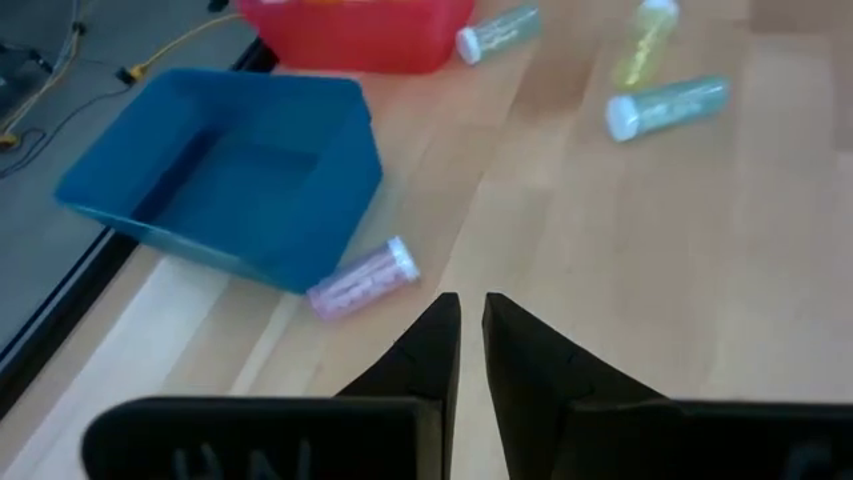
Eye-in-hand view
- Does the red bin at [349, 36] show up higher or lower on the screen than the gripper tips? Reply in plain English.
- In the picture, the red bin at [349, 36] appears higher than the gripper tips.
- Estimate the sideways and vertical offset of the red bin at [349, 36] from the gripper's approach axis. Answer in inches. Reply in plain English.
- The alignment correction needed for the red bin at [349, 36] in gripper coordinates is 3.0 in left and 3.7 in up.
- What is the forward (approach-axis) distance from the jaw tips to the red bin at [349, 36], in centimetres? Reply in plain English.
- In the pointing direction, the distance still to close between the jaws and the red bin at [349, 36] is 28.1 cm.
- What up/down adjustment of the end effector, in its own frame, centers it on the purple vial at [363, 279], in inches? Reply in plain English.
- For the arm to point straight at the purple vial at [363, 279], its up/down shift in the end effector's frame is 1.8 in down.
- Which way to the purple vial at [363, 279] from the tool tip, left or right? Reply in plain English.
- In this image, the purple vial at [363, 279] sits on the gripper's left.
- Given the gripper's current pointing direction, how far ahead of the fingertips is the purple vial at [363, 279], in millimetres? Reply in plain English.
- For the fingertips to be even with the purple vial at [363, 279], the arm must advance 123 mm.
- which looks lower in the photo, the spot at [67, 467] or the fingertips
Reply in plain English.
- The spot at [67, 467] is lower in the photo.
